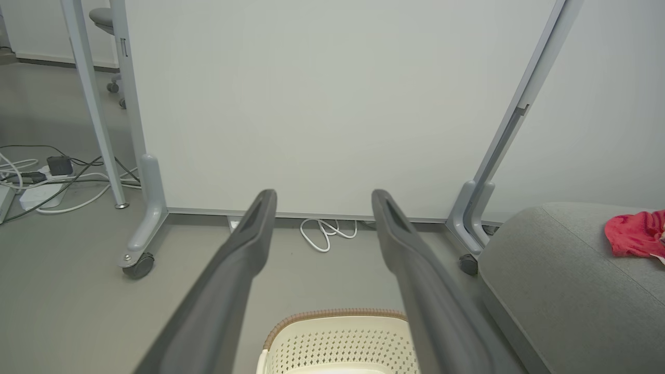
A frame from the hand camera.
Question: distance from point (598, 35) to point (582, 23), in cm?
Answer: 7

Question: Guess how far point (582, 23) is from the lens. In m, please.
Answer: 0.62

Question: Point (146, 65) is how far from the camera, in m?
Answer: 0.55

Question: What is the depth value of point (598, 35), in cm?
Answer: 64

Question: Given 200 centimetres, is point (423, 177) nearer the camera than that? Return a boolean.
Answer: true

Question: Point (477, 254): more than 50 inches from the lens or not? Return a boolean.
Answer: false

